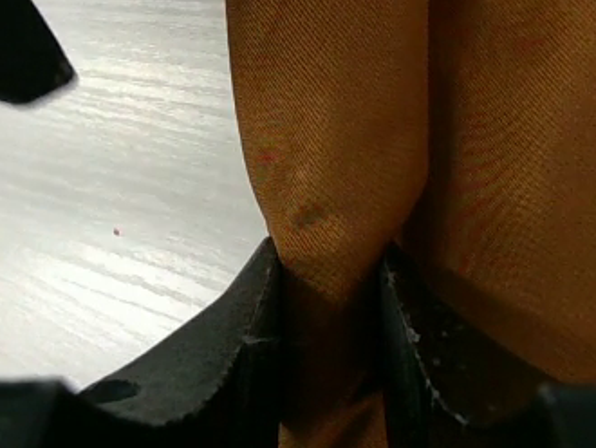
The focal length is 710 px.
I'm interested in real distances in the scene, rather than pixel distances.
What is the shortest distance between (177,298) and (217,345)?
0.339 ft

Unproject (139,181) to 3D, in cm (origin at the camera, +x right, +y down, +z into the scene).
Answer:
(-4.3, -1.2, 19.8)

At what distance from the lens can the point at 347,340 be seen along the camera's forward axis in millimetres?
133

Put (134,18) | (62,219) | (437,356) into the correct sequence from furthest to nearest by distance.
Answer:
(62,219) → (134,18) → (437,356)

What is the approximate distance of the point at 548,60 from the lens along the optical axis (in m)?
0.123

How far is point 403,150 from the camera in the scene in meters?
0.126

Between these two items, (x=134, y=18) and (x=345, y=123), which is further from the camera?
(x=134, y=18)

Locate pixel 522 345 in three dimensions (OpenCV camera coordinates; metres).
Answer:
(0.043, 0.023, 0.136)

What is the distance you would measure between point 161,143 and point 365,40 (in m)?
0.086

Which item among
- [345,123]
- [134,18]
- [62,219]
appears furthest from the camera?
[62,219]

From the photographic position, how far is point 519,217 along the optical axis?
0.130 metres

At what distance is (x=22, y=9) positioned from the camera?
0.134 meters

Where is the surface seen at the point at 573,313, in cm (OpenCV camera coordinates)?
(5.1, 1.6, 12.9)

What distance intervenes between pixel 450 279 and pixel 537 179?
0.028m

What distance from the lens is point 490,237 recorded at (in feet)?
0.441

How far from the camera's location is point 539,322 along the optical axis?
133 millimetres

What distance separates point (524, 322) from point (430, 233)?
0.025 meters

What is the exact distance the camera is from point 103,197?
20.9cm

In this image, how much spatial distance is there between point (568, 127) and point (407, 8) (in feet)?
0.117

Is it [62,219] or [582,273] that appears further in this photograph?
[62,219]

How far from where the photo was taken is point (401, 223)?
13.2 cm

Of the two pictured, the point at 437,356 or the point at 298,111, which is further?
the point at 298,111

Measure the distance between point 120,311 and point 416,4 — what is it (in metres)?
0.134
